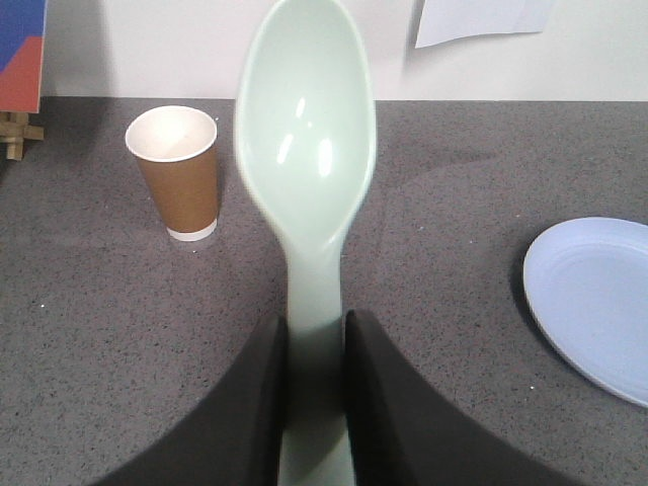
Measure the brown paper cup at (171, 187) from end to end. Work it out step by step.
Real span ≈ 14.1 cm
Endpoints: (170, 106), (173, 236)
Apparent span = √((173 − 170)² + (236 − 106)²) = 130 px
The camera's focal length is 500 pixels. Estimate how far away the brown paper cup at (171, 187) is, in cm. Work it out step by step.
Depth = focal length × real span ÷ apparent span = 500 × 14.1 ÷ 130 = 54.2 cm
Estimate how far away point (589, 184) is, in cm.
64.9
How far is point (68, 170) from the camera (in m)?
0.648
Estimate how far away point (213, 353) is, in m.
0.470
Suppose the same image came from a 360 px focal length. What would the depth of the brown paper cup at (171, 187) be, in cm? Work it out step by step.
Depth = focal length × real span ÷ apparent span = 360 × 14.1 ÷ 130 = 39.0 cm
